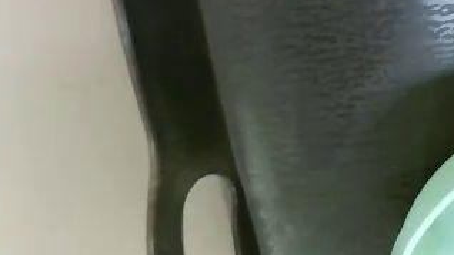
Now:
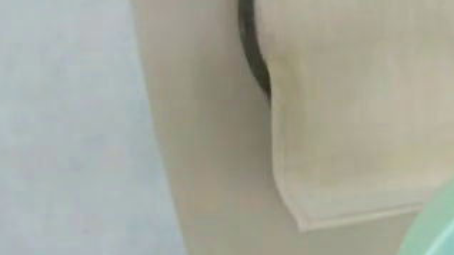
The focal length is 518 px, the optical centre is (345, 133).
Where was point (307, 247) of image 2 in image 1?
out of view
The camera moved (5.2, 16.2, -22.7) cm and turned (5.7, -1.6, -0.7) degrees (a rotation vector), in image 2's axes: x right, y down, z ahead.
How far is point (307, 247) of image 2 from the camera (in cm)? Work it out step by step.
Same point in image 1: out of view, so can't triangulate
Depth by eye ≈ 49.6 cm
